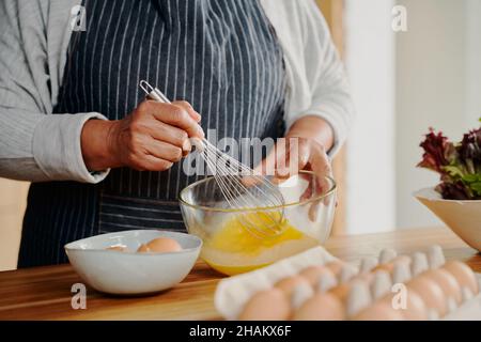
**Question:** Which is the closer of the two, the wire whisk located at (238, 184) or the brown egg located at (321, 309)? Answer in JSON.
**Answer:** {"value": "brown egg"}

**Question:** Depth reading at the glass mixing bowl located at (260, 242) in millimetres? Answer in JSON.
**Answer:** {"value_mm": 1087}

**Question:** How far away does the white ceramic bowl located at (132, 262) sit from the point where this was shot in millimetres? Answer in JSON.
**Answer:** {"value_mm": 995}

